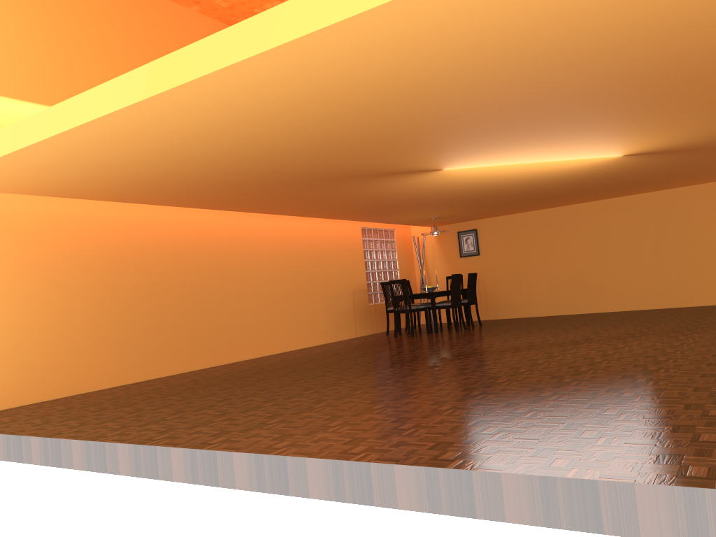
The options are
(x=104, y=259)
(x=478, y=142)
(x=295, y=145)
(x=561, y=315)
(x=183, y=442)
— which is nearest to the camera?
(x=183, y=442)

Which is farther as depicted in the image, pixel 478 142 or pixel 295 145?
pixel 478 142

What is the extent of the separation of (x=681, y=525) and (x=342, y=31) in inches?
82.8

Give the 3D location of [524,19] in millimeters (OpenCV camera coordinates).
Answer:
(693, -1035, 2576)

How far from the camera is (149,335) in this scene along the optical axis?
6339mm

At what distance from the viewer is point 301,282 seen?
8485 mm

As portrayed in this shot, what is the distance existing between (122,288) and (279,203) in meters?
1.83

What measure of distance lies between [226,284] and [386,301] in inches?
110

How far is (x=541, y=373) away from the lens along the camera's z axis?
13.7 feet

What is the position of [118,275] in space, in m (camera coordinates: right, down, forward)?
(-2.36, 0.07, 6.11)

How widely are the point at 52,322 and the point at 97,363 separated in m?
0.58

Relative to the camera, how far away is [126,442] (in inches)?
127

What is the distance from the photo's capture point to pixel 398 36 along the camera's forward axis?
2.62m

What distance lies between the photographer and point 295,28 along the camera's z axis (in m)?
2.54

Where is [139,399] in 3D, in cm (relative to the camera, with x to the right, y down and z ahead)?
(-171, 103, 486)

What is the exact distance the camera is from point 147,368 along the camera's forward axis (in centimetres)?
628

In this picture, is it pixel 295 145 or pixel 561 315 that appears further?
pixel 561 315

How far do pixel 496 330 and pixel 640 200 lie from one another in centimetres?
316

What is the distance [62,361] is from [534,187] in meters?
5.44

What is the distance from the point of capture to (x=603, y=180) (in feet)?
24.4

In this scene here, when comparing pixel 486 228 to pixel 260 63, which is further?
pixel 486 228

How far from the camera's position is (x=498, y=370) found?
14.8 feet

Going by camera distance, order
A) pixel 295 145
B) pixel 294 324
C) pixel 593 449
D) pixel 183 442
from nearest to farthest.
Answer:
pixel 593 449
pixel 183 442
pixel 295 145
pixel 294 324
